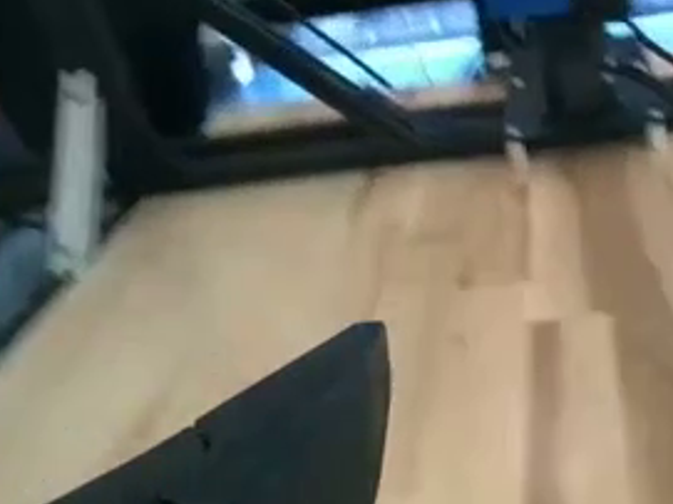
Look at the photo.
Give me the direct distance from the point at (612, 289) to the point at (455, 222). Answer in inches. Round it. 5 in
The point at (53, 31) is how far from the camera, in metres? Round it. 0.64 m
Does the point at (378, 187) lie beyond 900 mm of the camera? Nope
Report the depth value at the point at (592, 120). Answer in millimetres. 577 mm
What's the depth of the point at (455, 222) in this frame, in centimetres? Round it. 54 cm
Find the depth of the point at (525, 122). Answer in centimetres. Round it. 59 cm
